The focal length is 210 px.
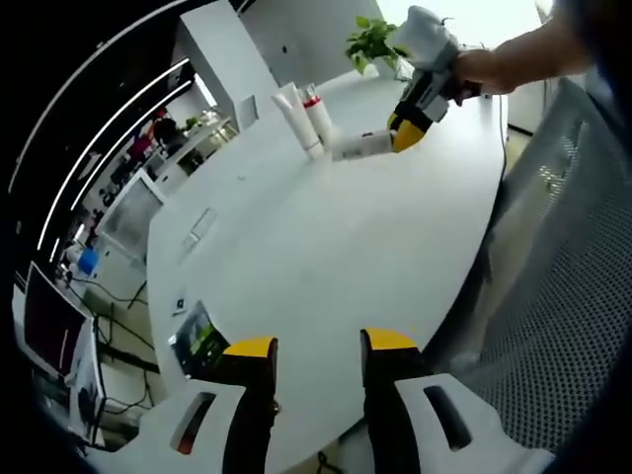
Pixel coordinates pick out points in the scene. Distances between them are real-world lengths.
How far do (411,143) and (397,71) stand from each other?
86.0 centimetres

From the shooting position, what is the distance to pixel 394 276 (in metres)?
0.230

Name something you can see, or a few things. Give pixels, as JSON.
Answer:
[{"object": "plant", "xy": [373, 39]}]

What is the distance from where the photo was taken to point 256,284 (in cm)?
30.0

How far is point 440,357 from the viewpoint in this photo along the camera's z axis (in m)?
0.156

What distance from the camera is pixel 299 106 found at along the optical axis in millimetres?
373

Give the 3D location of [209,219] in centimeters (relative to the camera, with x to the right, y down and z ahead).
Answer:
(-27.4, -4.3, 47.1)

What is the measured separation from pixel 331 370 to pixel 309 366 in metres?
0.026

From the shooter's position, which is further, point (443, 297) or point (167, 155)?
point (167, 155)

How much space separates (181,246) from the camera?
480mm

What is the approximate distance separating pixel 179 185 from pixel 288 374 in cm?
236.0

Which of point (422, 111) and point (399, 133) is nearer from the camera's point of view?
point (422, 111)

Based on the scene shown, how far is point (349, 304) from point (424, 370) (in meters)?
0.171

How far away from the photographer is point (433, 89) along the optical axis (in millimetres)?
166

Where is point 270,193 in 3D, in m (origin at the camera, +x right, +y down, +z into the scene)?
(-0.109, -0.096, 0.443)

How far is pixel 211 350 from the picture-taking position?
0.251 m

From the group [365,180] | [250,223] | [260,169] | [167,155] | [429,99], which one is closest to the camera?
[429,99]

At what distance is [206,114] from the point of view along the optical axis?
3.955m
